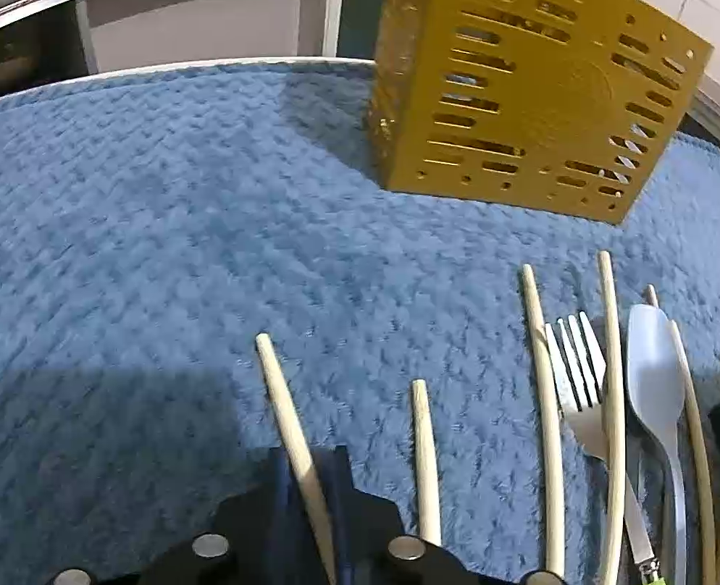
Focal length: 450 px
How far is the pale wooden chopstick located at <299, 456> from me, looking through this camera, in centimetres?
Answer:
12.1 cm
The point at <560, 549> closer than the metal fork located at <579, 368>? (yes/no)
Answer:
yes
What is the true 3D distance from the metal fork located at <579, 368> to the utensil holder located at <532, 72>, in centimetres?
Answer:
12.4 cm
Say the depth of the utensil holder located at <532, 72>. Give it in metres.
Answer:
0.166 m
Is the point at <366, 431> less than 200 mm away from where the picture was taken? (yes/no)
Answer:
yes
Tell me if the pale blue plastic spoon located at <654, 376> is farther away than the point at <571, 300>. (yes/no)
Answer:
no
